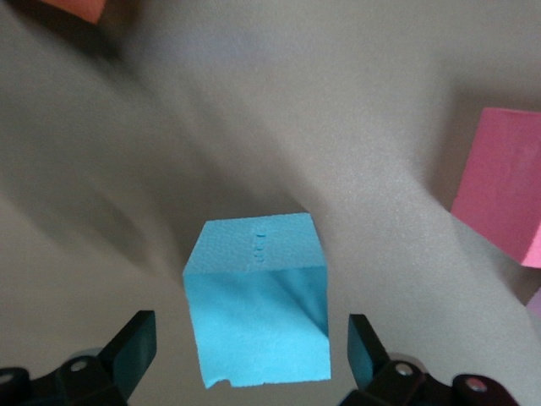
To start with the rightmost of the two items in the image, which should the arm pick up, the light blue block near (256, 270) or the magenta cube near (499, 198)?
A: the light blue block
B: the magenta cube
B
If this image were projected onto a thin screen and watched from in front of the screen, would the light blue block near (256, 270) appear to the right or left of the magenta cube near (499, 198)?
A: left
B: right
A
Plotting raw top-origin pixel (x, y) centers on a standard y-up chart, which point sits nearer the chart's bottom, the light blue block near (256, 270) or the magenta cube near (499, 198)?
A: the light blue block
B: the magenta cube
B
